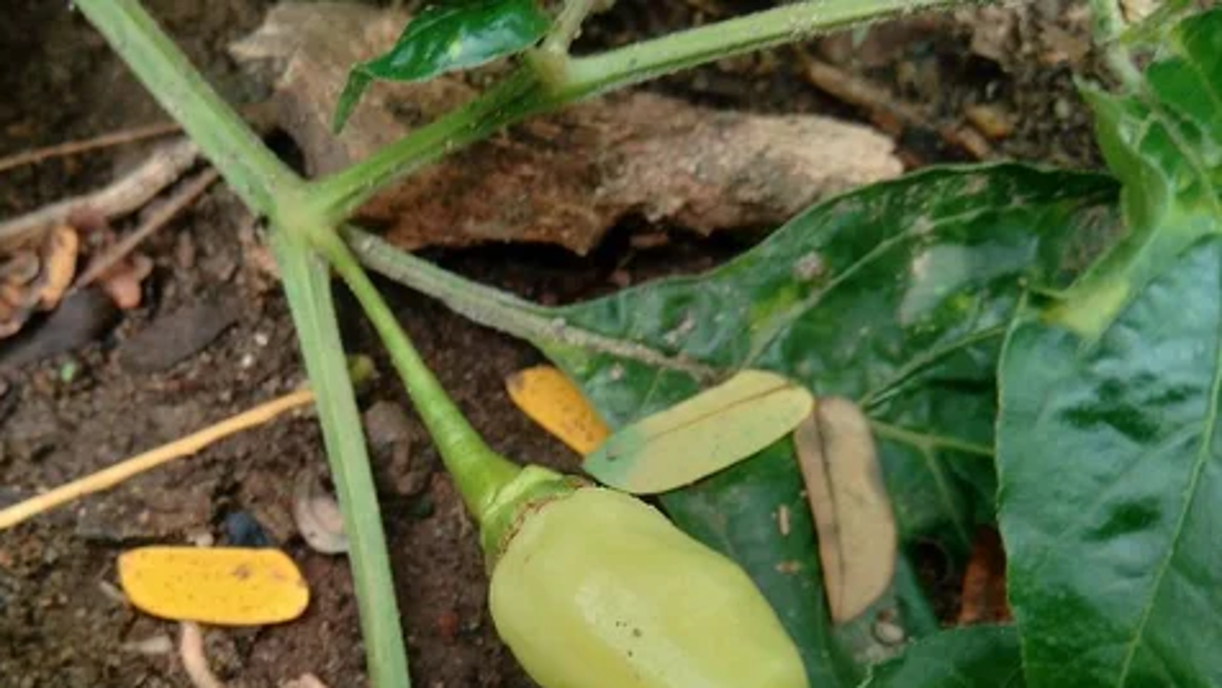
Operator: Please work out how wide the large glossy green leaf at (869, 345) is.
A. 4.7 cm
B. 9.9 cm
Robot: A
